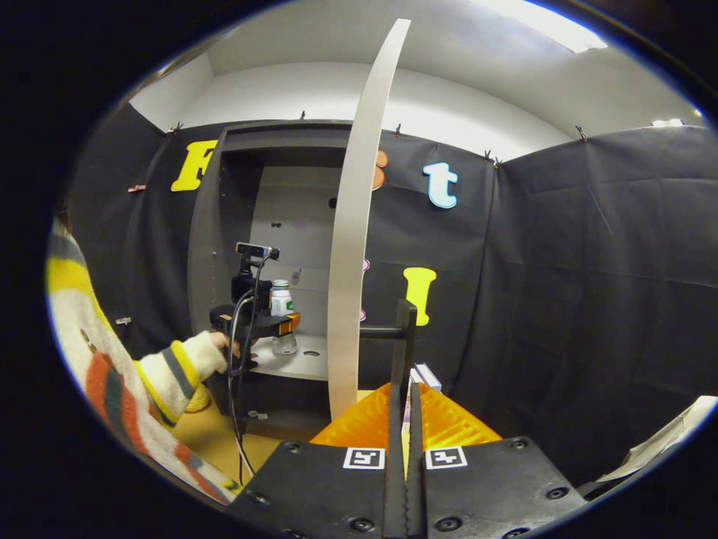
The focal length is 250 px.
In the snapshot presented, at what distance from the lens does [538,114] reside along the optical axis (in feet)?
3.44

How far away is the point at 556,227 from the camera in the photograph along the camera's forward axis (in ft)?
2.28

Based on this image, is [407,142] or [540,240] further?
[407,142]

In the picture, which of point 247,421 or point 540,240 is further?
point 540,240

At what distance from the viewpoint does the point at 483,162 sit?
3.266 ft

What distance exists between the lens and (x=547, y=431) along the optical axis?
507 mm

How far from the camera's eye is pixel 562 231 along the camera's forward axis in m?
0.66

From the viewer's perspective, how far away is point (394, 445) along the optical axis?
6.7 centimetres

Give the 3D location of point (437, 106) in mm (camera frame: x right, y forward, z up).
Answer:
(382, 1015, 1056)

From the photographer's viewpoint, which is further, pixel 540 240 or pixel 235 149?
pixel 540 240

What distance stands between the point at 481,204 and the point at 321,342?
0.97 meters

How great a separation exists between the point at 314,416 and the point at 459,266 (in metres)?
0.88

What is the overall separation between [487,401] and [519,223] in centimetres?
97.7

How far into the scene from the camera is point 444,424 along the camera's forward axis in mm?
78

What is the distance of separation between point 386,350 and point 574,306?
78.0 cm

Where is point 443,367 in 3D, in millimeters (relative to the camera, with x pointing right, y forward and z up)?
(389, 1008, -534)

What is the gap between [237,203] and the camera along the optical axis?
583 mm
